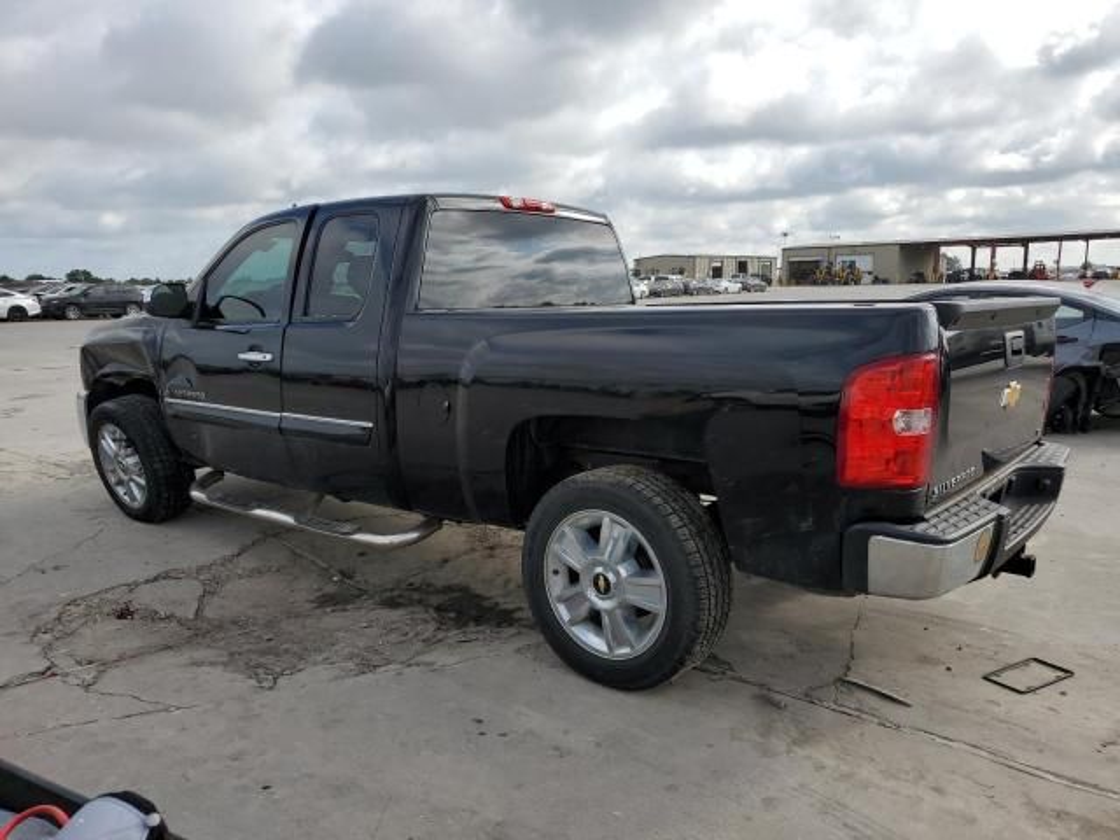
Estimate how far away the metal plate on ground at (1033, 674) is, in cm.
360.7
